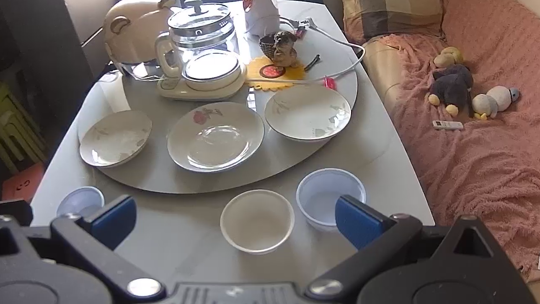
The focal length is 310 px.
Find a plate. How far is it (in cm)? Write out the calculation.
Location: (213, 137)
Endpoints: (167, 147), (263, 127)
Size in pixels = sqrt((263 - 167)^2 + (147 - 127)^2) = 98 px
True size: about 20.1 cm
Distance from the camera = focal length * true size / size in pixels = 310 * 20.1 / 98 = 63.6 cm
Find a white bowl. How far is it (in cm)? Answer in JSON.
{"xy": [257, 220], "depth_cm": 52.0}
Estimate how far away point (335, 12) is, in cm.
190.6
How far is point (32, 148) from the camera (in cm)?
160.8
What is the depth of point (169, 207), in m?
0.569
